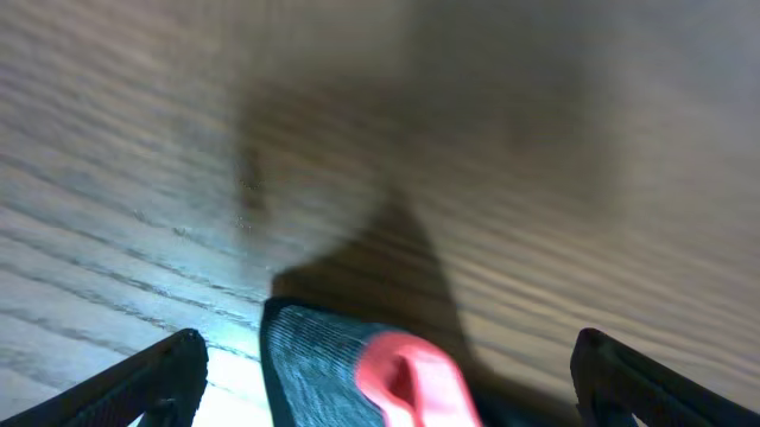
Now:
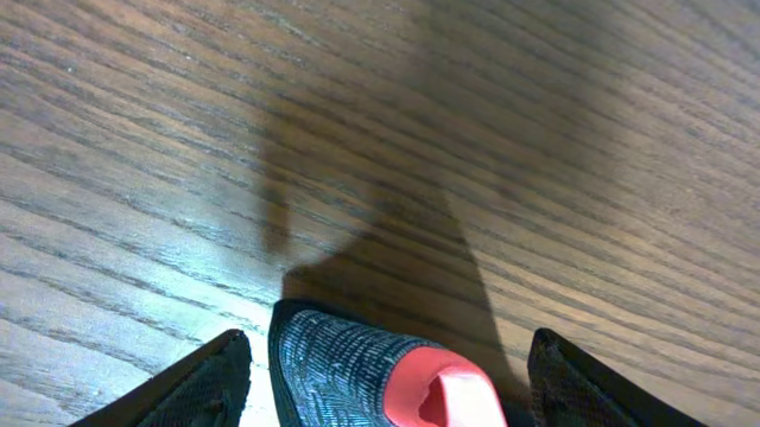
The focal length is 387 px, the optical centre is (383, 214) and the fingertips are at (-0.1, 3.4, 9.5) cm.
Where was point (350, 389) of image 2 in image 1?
[331, 370]
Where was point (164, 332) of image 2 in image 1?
[165, 330]
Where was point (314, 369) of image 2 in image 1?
[299, 355]
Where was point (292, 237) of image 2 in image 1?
[278, 241]
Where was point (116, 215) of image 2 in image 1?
[125, 226]
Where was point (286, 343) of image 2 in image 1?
[276, 334]
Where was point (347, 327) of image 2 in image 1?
[328, 319]
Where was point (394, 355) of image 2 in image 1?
[366, 336]
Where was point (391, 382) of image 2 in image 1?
[363, 361]
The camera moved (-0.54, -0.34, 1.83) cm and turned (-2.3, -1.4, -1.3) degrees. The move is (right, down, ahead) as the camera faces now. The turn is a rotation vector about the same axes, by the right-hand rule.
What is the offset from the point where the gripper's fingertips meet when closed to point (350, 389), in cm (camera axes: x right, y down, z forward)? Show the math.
Same point in image 1: (331, 370)
Lens distortion: small
Corrected for the turn = (331, 370) rotated by (2.3, 1.4, 1.3) degrees = (338, 351)
Shift in y = 351 - 389 = -38 px
Pixels from centre = 351 - 214 = 137 px
Depth = (focal length * move down - pixels from centre * move ahead) / shift = (387 * (-0.34) - 137 * 1.83) / (-38) = (-131.58 - 250.71) / (-38) = -382.29 / (-38) = 10.1 cm
Right of the camera = (x - centre x) * depth / focal length = (350 - 383) * 10.1 / 387 = -0.9 cm
Down from the camera = (y - centre y) * depth / focal length = (389 - 214) * 10.1 / 387 = 4.6 cm
Offset = (right, down, depth) - fingertips = (-0.9, 4.6, 10.1) - (-0.1, 3.4, 9.5) = (-0.8, 1.2, 0.6) cm
Would the fingertips close on that exact spot? maybe
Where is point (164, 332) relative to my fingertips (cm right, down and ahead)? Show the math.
Same point in image 1: (165, 330)
Lens distortion: small
Corrected for the turn = (165, 330) rotated by (2.3, 1.4, 1.3) degrees = (177, 307)
Shift in y = 307 - 332 = -25 px
Pixels from centre = 307 - 214 = 93 px
Depth = (focal length * move down - pixels from centre * move ahead) / shift = (387 * (-0.34) - 93 * 1.83) / (-25) = (-131.58 - 170.19) / (-25) = -301.77 / (-25) = 12.1 cm
Right of the camera = (x - centre x) * depth / focal length = (164 - 383) * 12.1 / 387 = -6.8 cm
Down from the camera = (y - centre y) * depth / focal length = (332 - 214) * 12.1 / 387 = 3.7 cm
Offset = (right, down, depth) - fingertips = (-6.8, 3.7, 12.1) - (-0.1, 3.4, 9.5) = (-6.7, 0.3, 2.6) cm
Would the fingertips close on that exact spot? no
